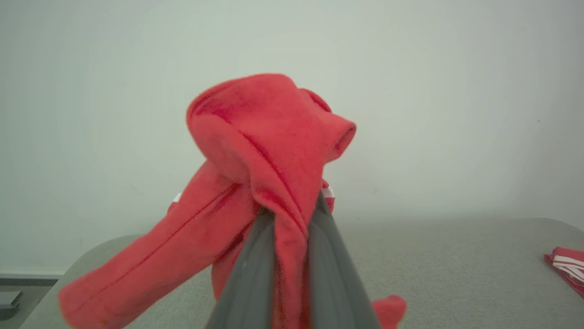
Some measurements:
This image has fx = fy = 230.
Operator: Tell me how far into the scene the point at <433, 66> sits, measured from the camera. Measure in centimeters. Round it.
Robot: 48
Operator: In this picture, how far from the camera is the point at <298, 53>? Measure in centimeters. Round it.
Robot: 45
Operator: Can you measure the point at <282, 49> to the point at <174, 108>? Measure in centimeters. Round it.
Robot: 25
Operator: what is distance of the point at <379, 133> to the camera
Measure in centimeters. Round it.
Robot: 53
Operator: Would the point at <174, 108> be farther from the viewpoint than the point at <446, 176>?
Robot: No
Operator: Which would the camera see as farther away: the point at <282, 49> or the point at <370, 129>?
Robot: point at <370, 129>
